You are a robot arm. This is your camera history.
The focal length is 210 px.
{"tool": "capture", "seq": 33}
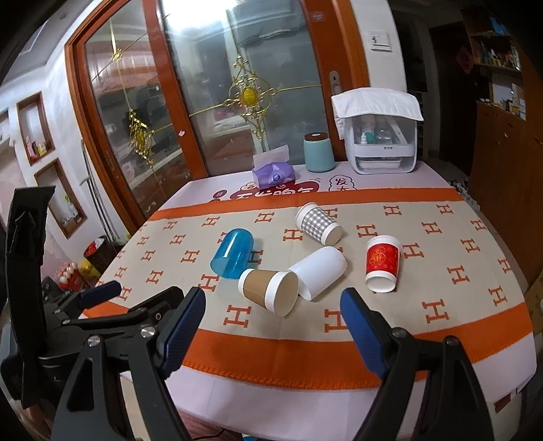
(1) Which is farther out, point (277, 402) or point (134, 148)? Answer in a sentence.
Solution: In terms of distance to the camera, between point (277, 402) and point (134, 148) the larger belongs to point (134, 148).
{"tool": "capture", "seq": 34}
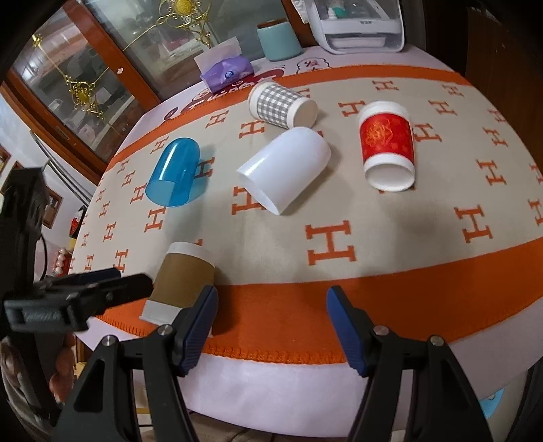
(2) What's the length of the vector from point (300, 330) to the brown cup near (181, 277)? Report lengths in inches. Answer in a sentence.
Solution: The estimated distance from the brown cup near (181, 277) to point (300, 330) is 4.7 inches.
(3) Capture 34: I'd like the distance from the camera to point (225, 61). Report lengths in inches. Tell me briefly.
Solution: The photo places point (225, 61) at a depth of 16.3 inches.
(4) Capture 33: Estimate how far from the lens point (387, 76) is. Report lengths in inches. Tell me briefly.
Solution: Point (387, 76) has a depth from the camera of 20.9 inches.
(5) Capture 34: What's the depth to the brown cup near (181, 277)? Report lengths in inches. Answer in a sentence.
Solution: The distance from the camera to the brown cup near (181, 277) is 6.9 inches.
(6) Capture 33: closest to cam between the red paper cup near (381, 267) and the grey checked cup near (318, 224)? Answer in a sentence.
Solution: Out of the red paper cup near (381, 267) and the grey checked cup near (318, 224), closest to the camera is the red paper cup.
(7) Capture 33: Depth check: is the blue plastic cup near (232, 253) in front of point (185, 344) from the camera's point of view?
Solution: No.
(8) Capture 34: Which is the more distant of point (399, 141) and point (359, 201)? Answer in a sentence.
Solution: Of the pair point (399, 141) and point (359, 201), the one farther out is point (359, 201).
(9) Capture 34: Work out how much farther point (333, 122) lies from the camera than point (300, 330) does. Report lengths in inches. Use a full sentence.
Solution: The distance from the camera to point (333, 122) minus the distance to point (300, 330) comes out to 3.7 inches.
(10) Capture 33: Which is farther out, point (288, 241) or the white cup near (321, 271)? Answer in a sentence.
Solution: Seen from the camera, of point (288, 241) and the white cup near (321, 271) the further one is point (288, 241).
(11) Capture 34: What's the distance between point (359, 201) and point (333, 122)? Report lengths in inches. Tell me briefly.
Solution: The distance of point (359, 201) from point (333, 122) is about 5.7 inches.
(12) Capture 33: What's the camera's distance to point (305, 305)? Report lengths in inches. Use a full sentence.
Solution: The distance from the camera to point (305, 305) comes out to 13.2 inches.
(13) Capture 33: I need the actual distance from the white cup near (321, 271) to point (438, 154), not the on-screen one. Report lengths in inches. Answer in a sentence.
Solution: Between the white cup near (321, 271) and point (438, 154), the distance is 130.9 inches.
